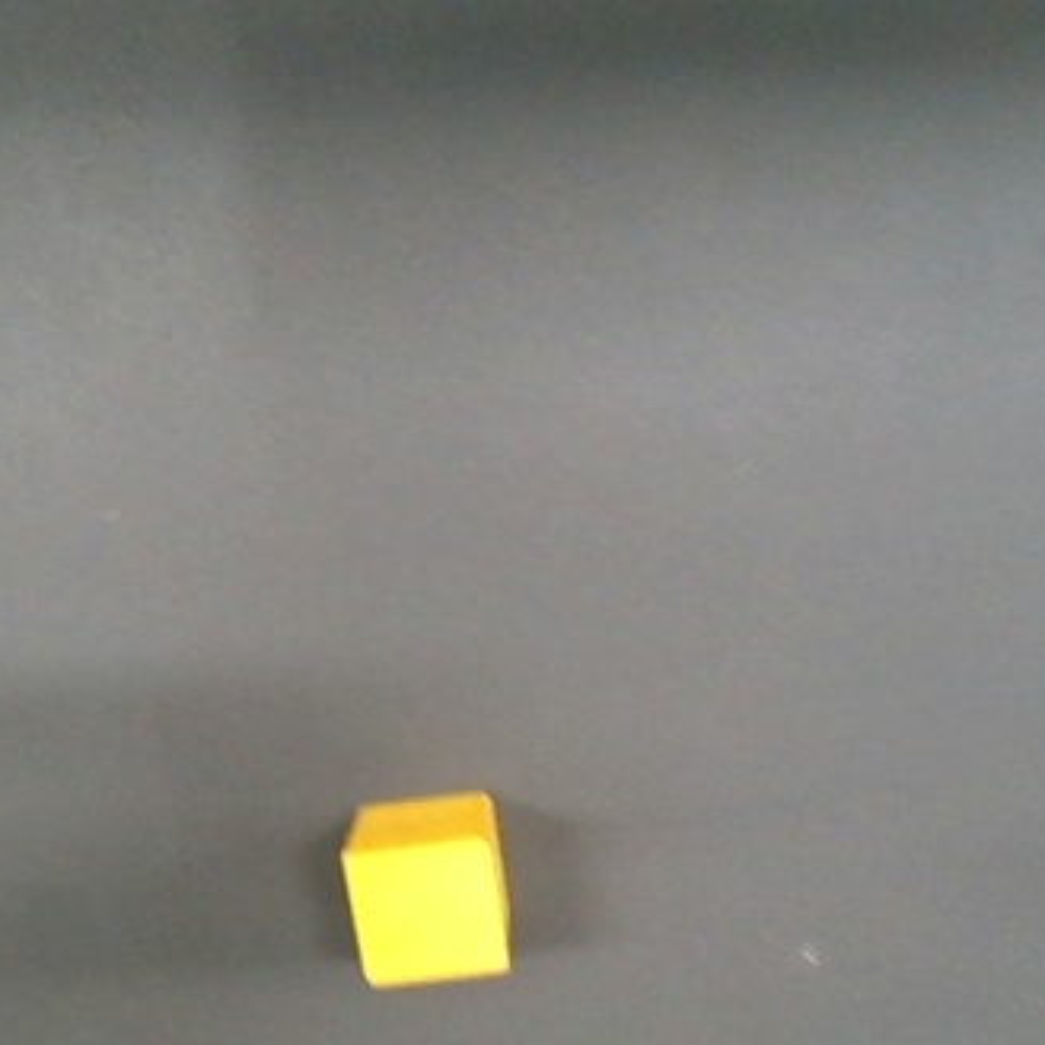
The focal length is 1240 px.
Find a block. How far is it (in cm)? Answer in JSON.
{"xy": [422, 861], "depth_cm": 41.9}
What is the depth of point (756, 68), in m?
0.402
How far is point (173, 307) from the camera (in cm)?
42.9
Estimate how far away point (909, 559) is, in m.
0.437
